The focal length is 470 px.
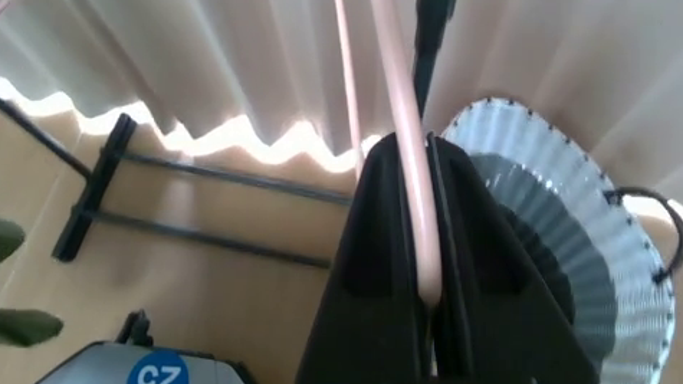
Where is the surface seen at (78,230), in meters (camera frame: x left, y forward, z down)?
(0.572, 1.073, 0.084)

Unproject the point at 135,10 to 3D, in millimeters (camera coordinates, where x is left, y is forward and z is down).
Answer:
(308, 718, -274)

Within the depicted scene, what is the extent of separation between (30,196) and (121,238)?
23.7 cm

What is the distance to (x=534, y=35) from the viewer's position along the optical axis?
649mm

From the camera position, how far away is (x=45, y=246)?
3.506 feet

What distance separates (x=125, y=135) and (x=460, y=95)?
0.80m

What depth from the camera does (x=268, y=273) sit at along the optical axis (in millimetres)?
1037

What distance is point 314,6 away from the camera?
2.206ft

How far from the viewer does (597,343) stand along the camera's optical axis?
716 mm

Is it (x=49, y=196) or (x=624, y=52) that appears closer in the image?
(x=624, y=52)

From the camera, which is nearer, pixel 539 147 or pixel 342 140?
pixel 539 147

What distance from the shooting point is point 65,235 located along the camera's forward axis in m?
1.06

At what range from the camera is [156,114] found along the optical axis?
104.3 cm

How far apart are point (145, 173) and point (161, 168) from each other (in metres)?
0.04

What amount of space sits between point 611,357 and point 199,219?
845 millimetres

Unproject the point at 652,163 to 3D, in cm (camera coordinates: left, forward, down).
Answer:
(-62.8, 89.0, -5.7)

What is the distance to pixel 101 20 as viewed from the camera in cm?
76.1

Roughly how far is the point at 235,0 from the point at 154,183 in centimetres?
57.1

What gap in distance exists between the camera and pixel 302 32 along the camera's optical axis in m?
0.74

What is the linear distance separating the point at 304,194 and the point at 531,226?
49.8cm

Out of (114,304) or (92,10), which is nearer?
(92,10)
